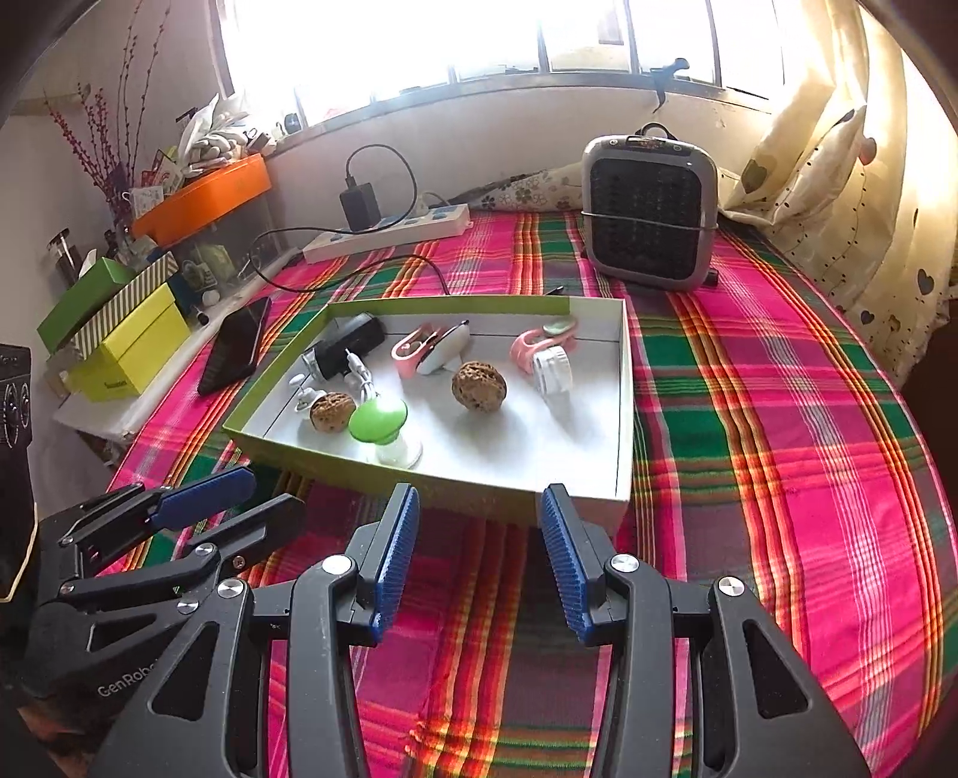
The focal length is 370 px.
Consider the phone. Is the walnut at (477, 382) to its right or its left in the image?
Right.

Pretend the robot grabs the box at (487, 465) and brings it to the plaid cloth at (783, 471). Does the gripper carry it left or right in the frame?
Right.

Does the walnut have a width above 0.07 m? (Y/N)
N.

which direction in depth does the walnut travel to get to the phone: farther from the camera or closer to it?
Farther.

Which way, closer to the camera or farther from it, must the phone be carried to arrive at the box at (487, 465)?
Closer.

left or right: which way does the phone go to reach the green knob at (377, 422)?
Right.

